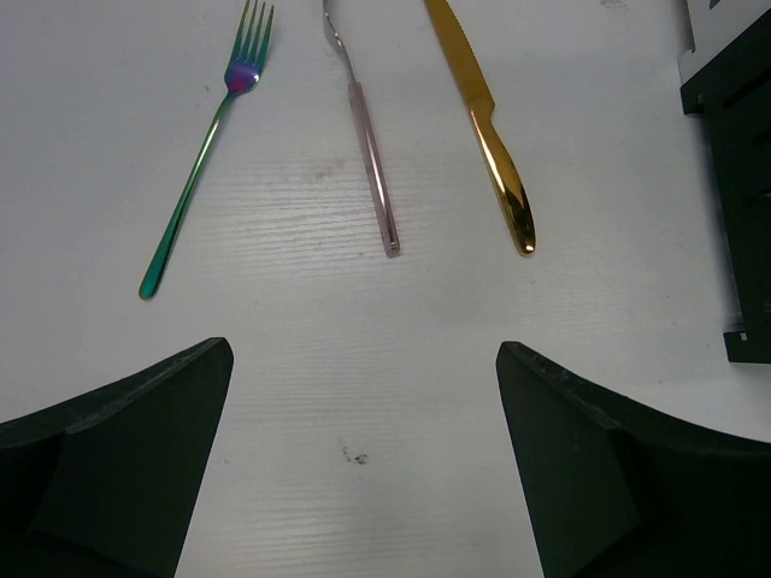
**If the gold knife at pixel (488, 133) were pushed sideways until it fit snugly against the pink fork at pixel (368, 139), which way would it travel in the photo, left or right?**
left

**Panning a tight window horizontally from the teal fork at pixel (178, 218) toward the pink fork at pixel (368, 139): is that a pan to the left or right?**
right

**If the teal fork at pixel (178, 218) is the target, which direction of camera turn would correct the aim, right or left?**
left

